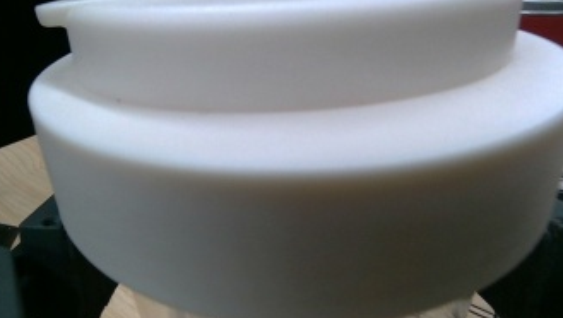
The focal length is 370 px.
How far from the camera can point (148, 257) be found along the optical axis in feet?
0.111

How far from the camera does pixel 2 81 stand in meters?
0.867

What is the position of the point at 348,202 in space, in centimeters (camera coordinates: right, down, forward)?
(0.5, 0.3, 2.9)

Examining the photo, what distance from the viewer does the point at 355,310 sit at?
0.112 ft

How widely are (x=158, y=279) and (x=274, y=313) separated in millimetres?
11

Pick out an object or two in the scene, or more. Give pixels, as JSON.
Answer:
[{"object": "white lid", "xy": [303, 154]}]

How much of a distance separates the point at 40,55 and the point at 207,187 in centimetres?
113.4

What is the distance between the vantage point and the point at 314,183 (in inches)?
1.11

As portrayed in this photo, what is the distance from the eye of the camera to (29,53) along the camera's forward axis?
90.6 cm

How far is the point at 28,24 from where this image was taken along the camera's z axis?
89.0cm

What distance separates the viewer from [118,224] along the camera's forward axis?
1.33 inches

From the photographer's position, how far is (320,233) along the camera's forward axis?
0.098ft

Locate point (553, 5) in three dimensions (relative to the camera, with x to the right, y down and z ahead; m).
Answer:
(0.181, -0.103, 0.258)

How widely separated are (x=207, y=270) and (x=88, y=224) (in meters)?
0.015
